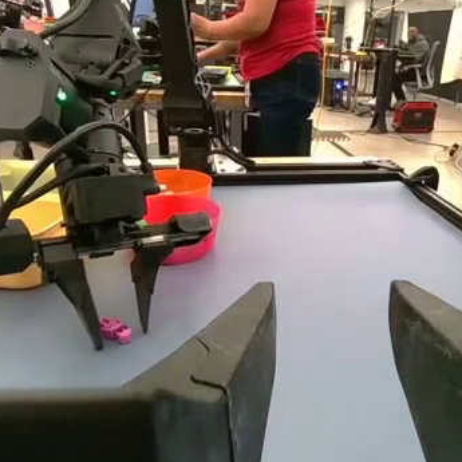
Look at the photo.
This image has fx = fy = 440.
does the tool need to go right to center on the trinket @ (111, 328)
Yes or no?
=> No.
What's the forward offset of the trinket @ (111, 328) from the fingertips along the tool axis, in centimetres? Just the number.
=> 21.0
